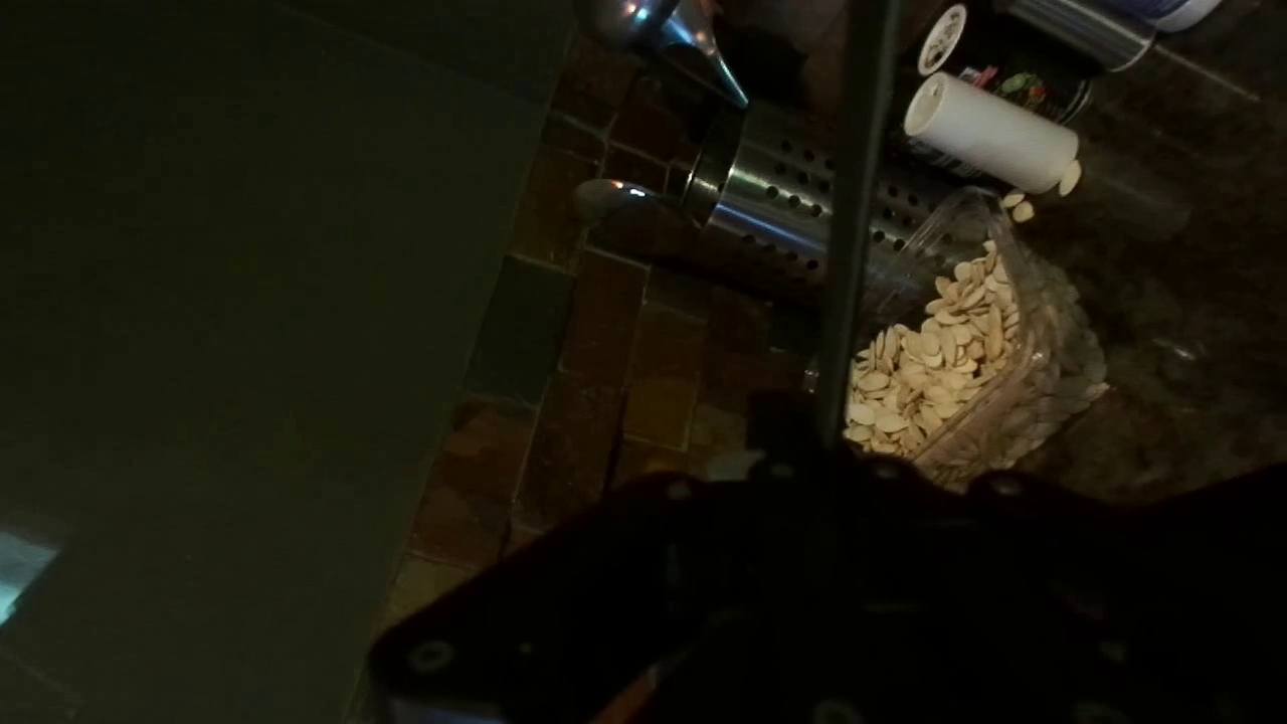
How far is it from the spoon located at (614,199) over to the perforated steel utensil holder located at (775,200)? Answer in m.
0.098 m.
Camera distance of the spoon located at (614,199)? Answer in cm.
44.4 cm.
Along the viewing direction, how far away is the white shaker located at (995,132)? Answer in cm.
42.1 cm.
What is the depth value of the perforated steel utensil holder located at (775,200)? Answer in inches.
17.7 in.
